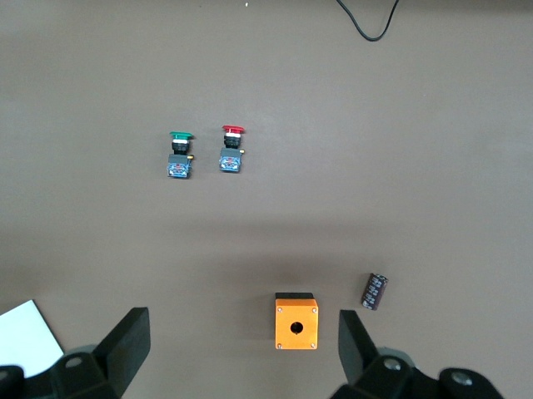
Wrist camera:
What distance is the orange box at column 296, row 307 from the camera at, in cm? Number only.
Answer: 54.9
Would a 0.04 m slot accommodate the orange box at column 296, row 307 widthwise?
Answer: no
